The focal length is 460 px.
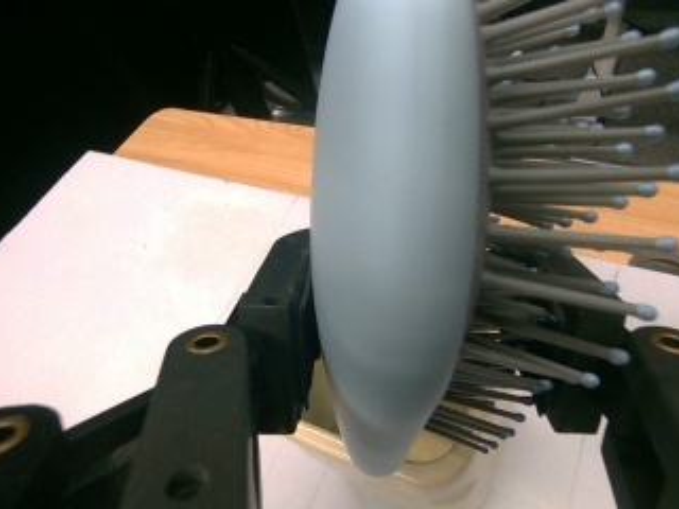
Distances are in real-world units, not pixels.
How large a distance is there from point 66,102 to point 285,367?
1307 mm

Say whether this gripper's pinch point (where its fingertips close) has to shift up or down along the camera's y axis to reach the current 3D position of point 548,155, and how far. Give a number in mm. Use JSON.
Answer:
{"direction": "up", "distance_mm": 25}

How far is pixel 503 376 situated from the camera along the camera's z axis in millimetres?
87

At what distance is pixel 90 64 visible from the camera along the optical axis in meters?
1.19

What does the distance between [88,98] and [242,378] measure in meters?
1.35

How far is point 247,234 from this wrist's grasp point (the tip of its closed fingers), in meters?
0.28

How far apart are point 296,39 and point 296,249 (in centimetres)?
159.9

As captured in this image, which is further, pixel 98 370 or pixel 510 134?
pixel 98 370

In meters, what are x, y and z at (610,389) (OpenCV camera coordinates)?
(0.045, 0.023, 0.073)

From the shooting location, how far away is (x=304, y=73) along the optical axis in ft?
5.22

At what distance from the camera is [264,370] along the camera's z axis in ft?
0.27

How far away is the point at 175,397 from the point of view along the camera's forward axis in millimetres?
63

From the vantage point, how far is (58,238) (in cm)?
44.0

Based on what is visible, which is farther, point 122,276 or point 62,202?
point 62,202

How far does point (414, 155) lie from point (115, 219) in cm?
43.5

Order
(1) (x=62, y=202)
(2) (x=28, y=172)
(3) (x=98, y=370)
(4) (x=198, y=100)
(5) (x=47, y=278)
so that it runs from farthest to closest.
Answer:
(4) (x=198, y=100) → (2) (x=28, y=172) → (1) (x=62, y=202) → (5) (x=47, y=278) → (3) (x=98, y=370)

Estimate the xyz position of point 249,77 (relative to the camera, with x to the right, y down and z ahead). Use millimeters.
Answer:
(-285, -567, 1494)

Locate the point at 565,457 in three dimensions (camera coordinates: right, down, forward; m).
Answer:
(0.113, 0.101, 0.220)

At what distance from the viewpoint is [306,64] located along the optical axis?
62.00 inches

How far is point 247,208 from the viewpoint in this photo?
39.4cm

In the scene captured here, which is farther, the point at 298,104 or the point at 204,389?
the point at 298,104

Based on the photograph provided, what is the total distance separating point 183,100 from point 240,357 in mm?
1563

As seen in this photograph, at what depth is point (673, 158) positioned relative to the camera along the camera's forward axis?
1079 mm

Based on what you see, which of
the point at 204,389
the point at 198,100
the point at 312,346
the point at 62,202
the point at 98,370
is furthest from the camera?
the point at 198,100

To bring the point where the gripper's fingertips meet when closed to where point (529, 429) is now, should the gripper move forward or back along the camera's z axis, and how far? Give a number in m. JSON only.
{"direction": "forward", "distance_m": 0.121}

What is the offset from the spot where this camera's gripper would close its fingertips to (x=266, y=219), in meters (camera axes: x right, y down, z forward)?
(-0.076, -0.037, 0.268)

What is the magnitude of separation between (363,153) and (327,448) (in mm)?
122
